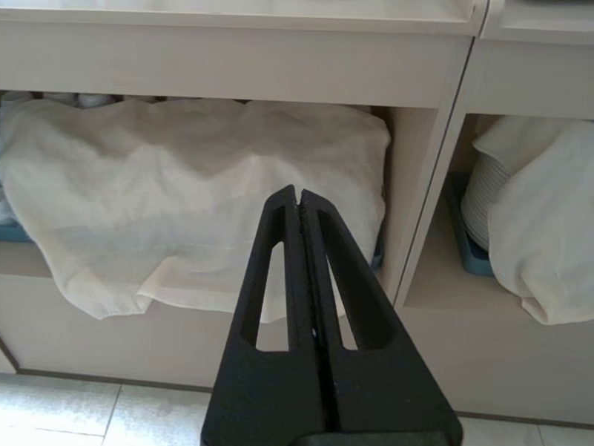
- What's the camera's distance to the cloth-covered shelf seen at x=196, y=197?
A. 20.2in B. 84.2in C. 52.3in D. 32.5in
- D
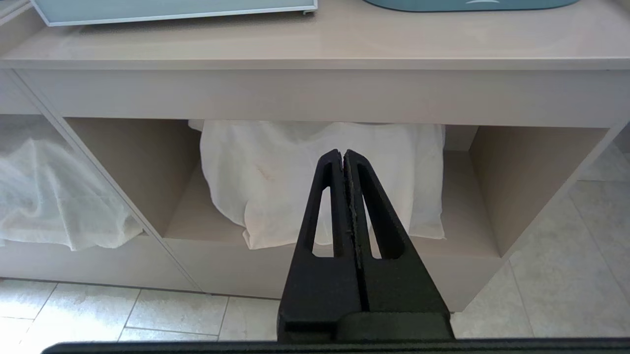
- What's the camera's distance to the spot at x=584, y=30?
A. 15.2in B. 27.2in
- A
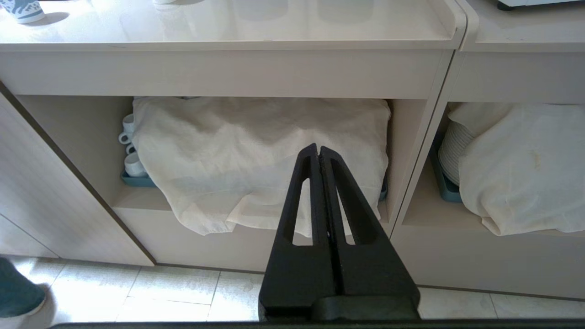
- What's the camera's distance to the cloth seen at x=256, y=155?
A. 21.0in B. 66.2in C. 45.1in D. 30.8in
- D
